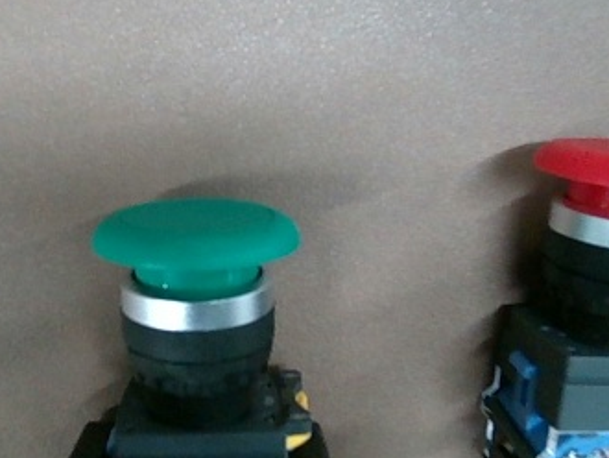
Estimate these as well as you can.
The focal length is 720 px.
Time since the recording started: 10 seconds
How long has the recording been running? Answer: 10 seconds
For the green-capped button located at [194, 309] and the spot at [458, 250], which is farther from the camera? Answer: spot at [458, 250]
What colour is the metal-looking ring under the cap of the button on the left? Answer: The ring is silver.
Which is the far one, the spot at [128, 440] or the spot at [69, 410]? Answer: spot at [69, 410]
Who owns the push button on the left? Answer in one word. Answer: Unknown
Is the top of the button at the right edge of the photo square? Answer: No, it's rounded.
